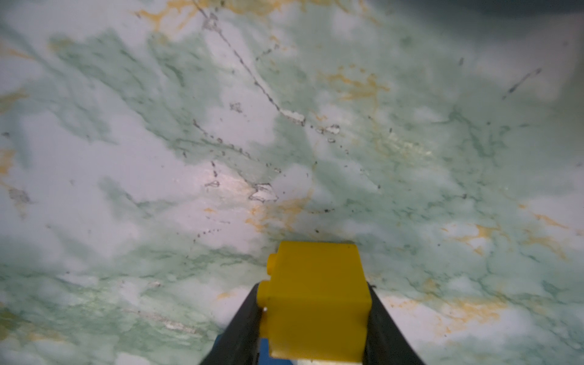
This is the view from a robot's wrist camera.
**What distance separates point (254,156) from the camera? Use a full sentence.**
From the viewpoint of this photo, point (254,156) is 0.091m away.

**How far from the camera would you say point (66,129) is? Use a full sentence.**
The distance from the camera to point (66,129) comes out to 0.090m.

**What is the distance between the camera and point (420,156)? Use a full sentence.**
The range from the camera to point (420,156) is 0.089m.

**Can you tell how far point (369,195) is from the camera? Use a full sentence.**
Point (369,195) appears at a camera distance of 0.096m.

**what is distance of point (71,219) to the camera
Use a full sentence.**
The distance from the camera to point (71,219) is 0.104m.

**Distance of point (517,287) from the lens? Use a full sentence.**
The depth of point (517,287) is 0.110m.

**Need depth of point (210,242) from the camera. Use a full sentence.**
The z-distance from the camera to point (210,242) is 0.106m.

